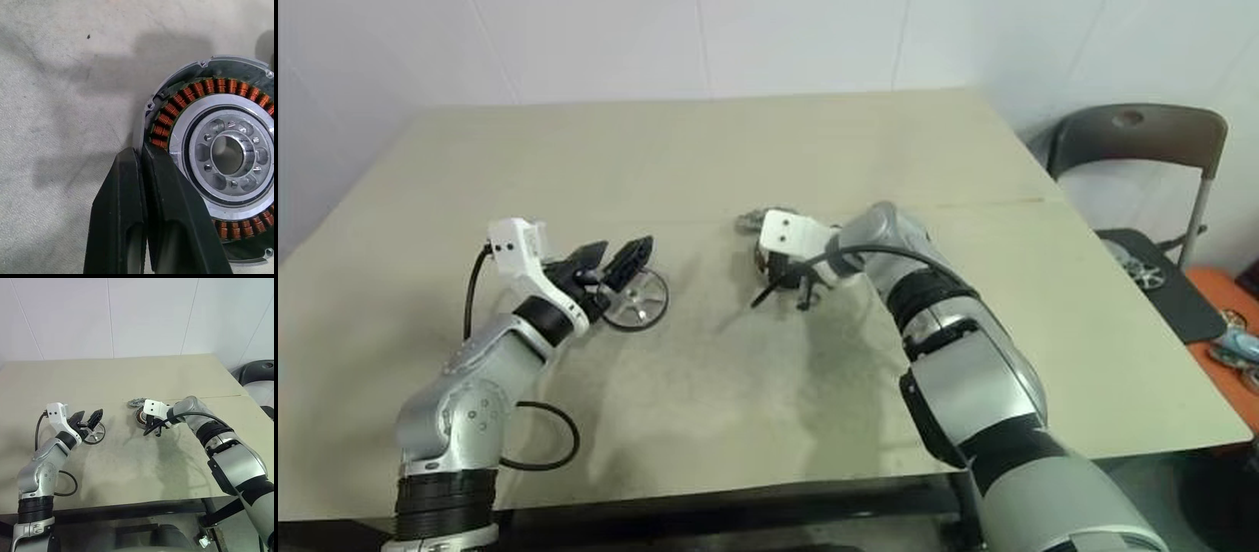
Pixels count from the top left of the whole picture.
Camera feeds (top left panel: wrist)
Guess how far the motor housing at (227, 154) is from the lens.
I'd estimate 11.7 centimetres.
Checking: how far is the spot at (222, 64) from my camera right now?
Its depth is about 12.0 centimetres.
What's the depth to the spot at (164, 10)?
14.9 centimetres from the camera.
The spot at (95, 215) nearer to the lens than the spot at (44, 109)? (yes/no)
Yes
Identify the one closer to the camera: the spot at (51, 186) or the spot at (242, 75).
Closer: the spot at (51, 186)
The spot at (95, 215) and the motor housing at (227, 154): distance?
Estimated: 8.1 centimetres.
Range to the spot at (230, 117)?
Maybe 11.4 centimetres.
